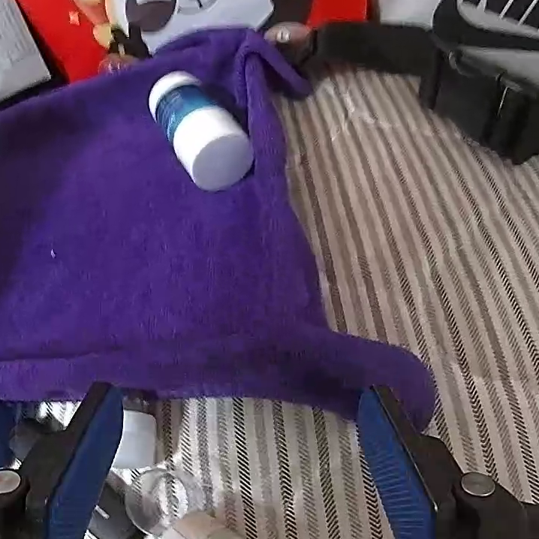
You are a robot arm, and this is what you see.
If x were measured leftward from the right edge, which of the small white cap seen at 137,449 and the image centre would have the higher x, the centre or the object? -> The object
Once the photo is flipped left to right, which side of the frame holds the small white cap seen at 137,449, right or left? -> Right
